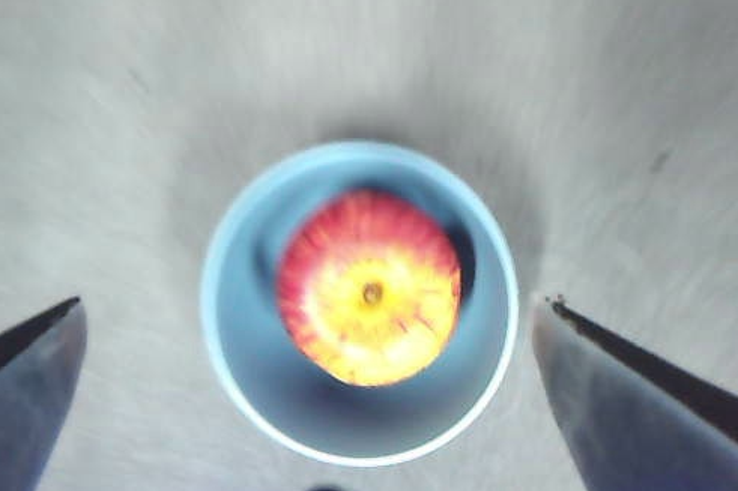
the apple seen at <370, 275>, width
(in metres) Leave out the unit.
0.076
